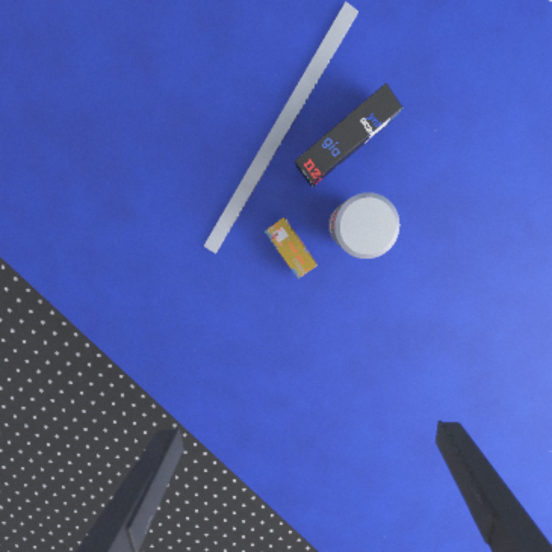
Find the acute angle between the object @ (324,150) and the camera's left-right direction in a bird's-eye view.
39°
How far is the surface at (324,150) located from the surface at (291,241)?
0.099 meters
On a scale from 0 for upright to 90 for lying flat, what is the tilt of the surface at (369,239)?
90°
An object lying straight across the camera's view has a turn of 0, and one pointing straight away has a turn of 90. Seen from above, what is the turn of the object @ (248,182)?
58°
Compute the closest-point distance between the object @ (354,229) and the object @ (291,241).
0.032 meters
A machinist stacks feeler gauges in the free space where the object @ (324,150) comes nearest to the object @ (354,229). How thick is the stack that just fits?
0.035 meters
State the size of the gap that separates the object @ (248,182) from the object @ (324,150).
0.029 meters
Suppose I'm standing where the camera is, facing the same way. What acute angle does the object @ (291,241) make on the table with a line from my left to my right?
54°
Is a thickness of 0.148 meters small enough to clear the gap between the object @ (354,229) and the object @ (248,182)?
No
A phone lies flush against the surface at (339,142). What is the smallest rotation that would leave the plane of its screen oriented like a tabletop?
0°
